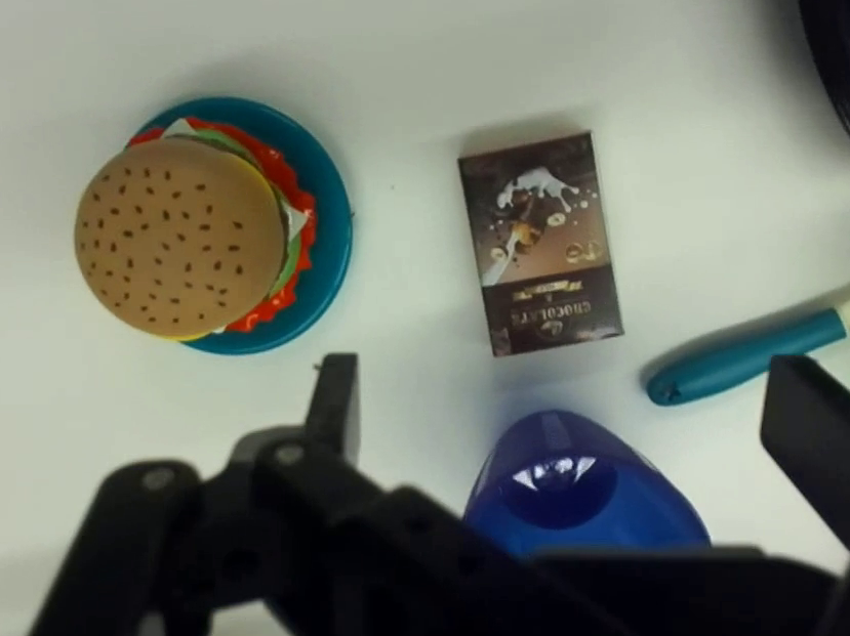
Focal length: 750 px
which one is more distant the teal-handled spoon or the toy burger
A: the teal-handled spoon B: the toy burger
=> A: the teal-handled spoon
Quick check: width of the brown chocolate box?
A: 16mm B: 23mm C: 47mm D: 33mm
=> C: 47mm
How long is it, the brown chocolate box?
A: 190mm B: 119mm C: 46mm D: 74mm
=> D: 74mm
